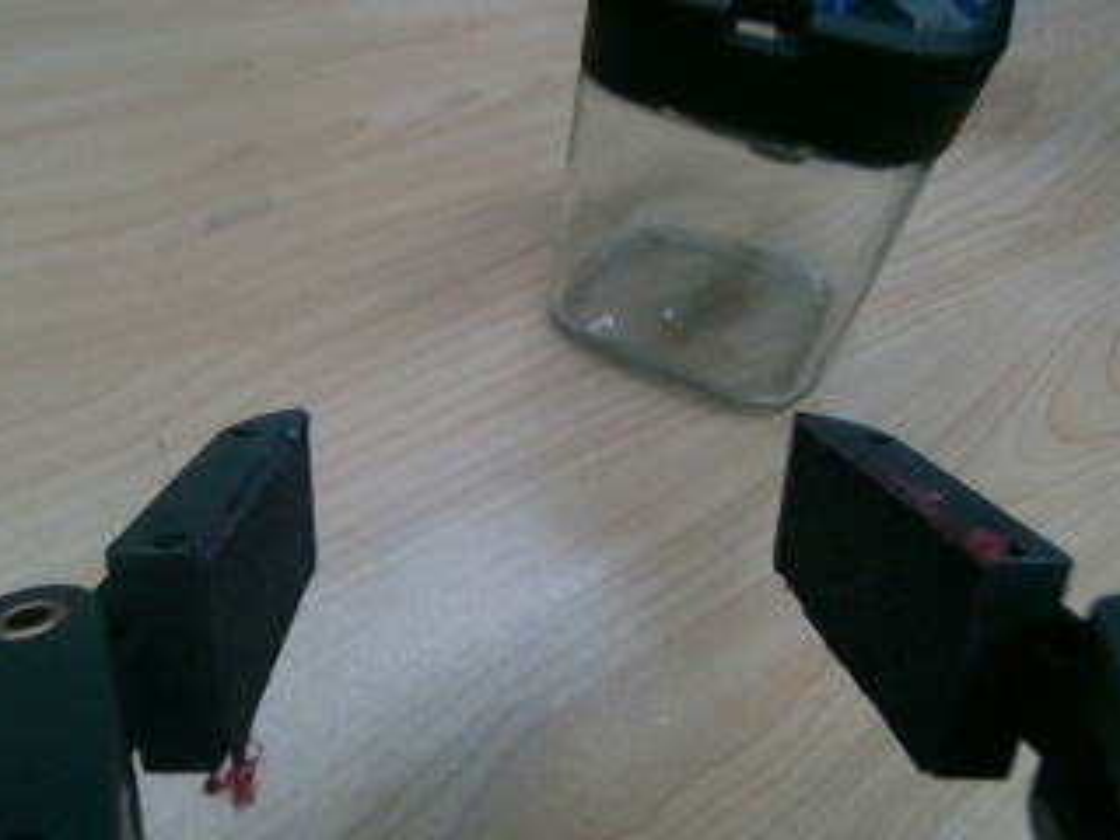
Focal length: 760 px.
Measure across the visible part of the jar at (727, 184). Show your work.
True size: about 7.1 cm
Endpoints: (567, 163), (907, 208)
Size in pixels = sqrt((907 - 567)^2 + (208 - 163)^2) = 343 px
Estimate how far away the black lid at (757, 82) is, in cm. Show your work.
True size: about 6.9 cm
Endpoints: (600, 82), (981, 82)
Size in pixels = 981 - 600 = 381 px
Distance = focal length * true size / size in pixels = 760 * 6.9 / 381 = 13.8 cm
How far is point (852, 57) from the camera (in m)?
0.131
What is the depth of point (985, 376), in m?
0.201
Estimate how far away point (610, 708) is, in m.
0.134
